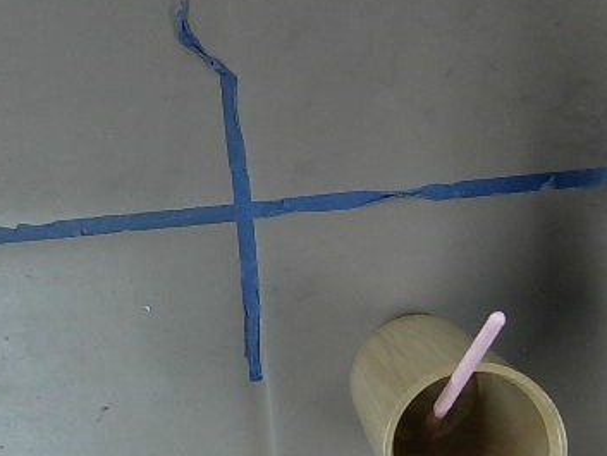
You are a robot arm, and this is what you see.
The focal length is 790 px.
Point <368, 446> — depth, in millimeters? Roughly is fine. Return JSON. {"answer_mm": 476}
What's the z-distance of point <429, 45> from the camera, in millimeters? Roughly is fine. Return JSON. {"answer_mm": 461}
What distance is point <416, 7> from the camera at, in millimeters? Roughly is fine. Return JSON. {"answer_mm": 459}
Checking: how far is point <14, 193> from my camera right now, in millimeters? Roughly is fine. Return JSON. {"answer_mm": 453}
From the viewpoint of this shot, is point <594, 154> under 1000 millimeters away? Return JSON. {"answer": true}
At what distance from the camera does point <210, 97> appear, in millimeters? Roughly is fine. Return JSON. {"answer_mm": 456}
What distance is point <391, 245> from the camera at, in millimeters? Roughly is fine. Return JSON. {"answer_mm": 468}
